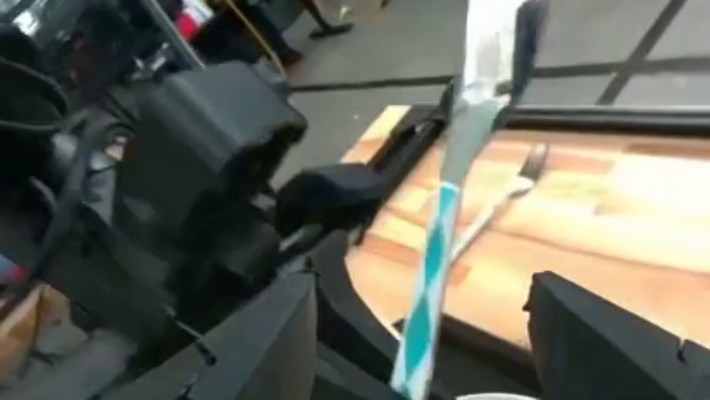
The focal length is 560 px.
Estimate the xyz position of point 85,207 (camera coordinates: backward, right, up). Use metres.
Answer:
(-0.198, -0.093, -0.003)

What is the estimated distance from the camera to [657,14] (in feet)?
6.891

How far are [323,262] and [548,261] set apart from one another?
1.082ft

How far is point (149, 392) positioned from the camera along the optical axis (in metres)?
0.065

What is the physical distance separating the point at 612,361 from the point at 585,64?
2.340 meters

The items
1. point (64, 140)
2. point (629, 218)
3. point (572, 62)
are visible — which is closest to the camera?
point (64, 140)

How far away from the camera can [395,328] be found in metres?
0.545

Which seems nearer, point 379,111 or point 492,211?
point 492,211

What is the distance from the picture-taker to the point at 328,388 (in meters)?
0.175

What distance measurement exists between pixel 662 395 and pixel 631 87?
6.981ft

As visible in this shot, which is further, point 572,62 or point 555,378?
point 572,62

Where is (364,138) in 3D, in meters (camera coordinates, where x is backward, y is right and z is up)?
(-0.887, 0.016, 0.096)

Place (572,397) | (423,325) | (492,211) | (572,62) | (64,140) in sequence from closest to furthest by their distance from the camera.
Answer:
1. (572,397)
2. (423,325)
3. (64,140)
4. (492,211)
5. (572,62)

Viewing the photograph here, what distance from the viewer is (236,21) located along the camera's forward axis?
415.0 cm

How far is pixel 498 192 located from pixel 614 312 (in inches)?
20.62

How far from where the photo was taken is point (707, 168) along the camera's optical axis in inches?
17.43

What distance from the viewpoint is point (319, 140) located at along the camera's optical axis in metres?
3.289

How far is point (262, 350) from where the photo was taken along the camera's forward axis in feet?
0.242

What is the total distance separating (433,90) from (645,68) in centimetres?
107.1

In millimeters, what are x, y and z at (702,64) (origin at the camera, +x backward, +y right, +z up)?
(-1777, 1139, 444)

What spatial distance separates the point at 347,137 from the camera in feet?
10.152

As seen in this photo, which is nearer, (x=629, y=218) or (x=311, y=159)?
(x=629, y=218)

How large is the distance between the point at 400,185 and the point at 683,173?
0.350 m
